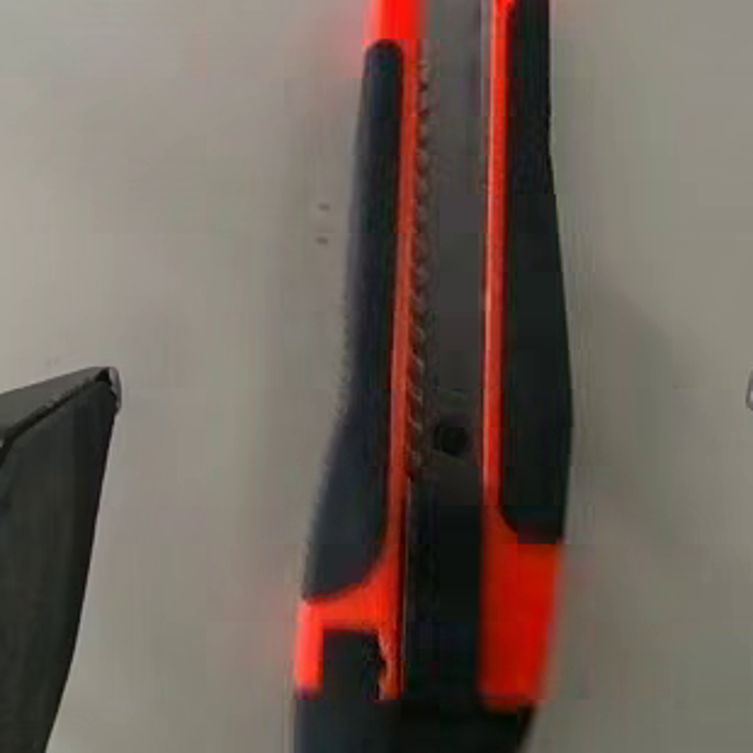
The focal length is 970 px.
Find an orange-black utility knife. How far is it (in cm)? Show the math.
Location: (436, 550)
Opposite edges: (350, 329), (567, 354)
Size in the image = sqrt((567 - 350)^2 + (354 - 329)^2) = 218 px
Real size: about 2.9 cm
Depth = focal length * real size / size in the image = 970 * 2.9 / 218 = 12.9 cm
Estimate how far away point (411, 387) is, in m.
0.128
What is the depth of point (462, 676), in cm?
11.9
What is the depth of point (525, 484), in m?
0.121
